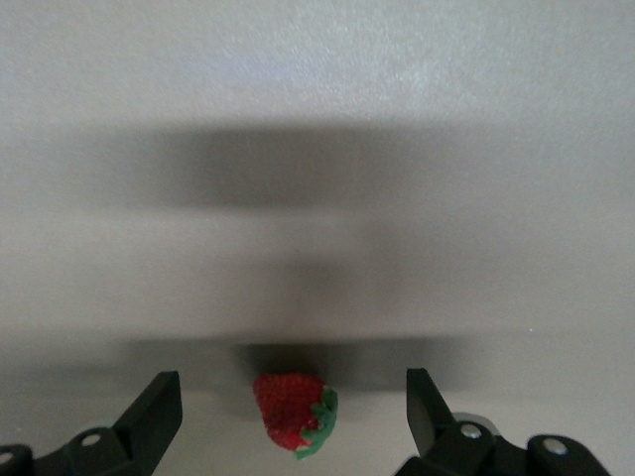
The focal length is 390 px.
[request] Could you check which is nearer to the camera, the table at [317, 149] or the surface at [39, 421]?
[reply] the table at [317, 149]
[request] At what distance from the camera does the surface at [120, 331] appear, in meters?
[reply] 0.162 meters
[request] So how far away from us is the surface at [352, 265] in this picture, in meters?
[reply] 0.149 meters
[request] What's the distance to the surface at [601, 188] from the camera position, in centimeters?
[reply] 13.5 centimeters
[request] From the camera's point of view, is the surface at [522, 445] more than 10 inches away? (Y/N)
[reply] N
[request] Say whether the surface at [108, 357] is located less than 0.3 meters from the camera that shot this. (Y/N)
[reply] Y
